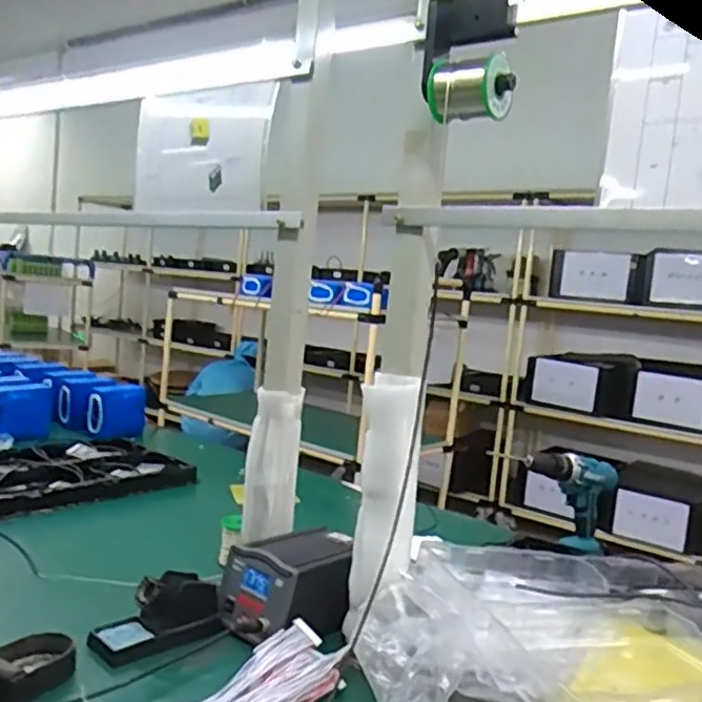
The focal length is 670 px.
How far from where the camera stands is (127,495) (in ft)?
4.493

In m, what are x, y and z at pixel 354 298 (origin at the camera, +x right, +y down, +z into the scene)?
(0.012, -0.170, 2.171)

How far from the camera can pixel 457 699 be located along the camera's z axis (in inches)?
25.10

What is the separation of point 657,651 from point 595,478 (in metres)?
0.454

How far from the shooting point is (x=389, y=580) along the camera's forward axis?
2.260 feet

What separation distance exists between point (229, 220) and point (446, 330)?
1465 mm

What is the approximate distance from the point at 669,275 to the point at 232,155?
2181mm

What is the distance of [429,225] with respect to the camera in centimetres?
81.1

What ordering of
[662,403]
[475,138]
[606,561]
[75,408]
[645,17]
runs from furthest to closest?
[662,403], [75,408], [606,561], [475,138], [645,17]

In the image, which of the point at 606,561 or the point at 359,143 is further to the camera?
the point at 359,143

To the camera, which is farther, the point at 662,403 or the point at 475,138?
the point at 662,403

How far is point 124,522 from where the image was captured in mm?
1346

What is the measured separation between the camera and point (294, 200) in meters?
1.024

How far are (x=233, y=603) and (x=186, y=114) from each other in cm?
76.5

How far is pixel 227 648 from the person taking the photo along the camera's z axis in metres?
0.793

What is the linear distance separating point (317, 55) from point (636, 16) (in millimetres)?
468

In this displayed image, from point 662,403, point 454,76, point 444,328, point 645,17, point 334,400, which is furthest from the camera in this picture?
point 334,400

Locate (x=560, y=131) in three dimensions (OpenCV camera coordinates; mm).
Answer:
(248, -259, 788)

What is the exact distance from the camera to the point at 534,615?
72.1cm

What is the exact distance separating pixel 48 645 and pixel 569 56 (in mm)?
889

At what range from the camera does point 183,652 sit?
2.589 feet

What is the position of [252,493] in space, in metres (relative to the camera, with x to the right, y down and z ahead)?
(-0.138, 0.199, 0.933)

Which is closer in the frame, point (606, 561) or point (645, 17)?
point (645, 17)
